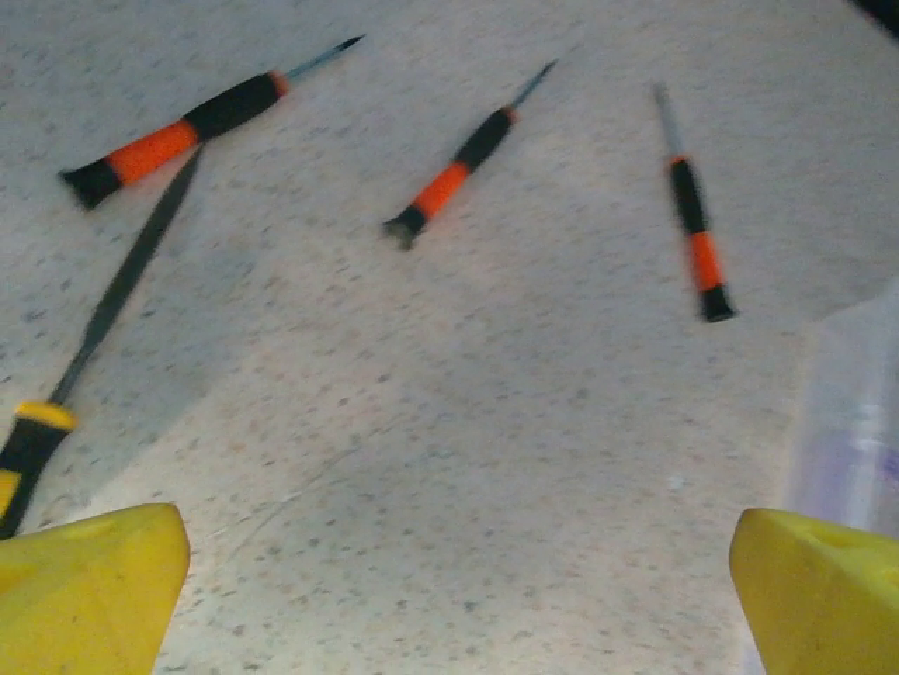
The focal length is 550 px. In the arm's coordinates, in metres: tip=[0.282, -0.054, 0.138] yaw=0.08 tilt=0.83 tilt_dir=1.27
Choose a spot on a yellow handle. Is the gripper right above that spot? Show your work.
Yellow handle: at (31, 453)
Going straight down, the gripper lands at: (332, 512)
Error right in the image ≈ -0.098 m
Error up in the image ≈ 0.018 m
Image right, in the arm's axes = (cos(yaw), sin(yaw)) = (cos(0.08), sin(0.08)) = (0.997, 0.080)
Image up, in the arm's axes = (-sin(yaw), cos(yaw)) = (-0.080, 0.997)
Move = error right × image right + error up × image up = -0.098 × (0.997, 0.080) + 0.018 × (-0.080, 0.997) = (-0.099, 0.010) m
Goal = tip + move = (0.282, -0.054) + (-0.099, 0.010) = (0.183, -0.044) m
Distance to move = √((-0.099)² + 0.010²) = 0.100 m
Lined up (within 0.02 m)? 0.100 ≥ 0.02, so no
